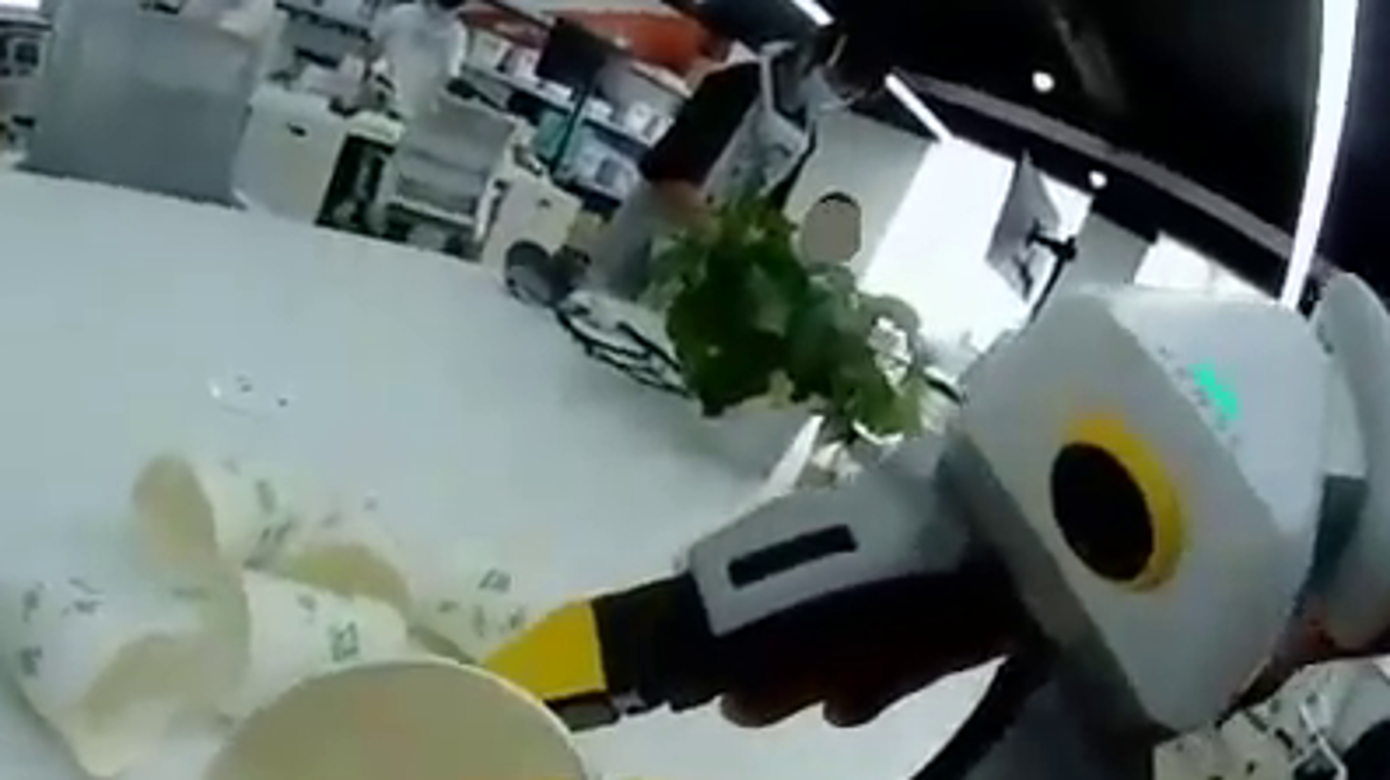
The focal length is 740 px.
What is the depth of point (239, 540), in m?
0.350
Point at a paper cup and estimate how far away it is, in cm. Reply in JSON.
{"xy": [379, 753], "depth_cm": 11.6}
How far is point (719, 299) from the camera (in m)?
0.847
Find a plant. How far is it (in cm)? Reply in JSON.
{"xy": [768, 327], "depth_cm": 79.8}
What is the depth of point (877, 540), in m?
0.146
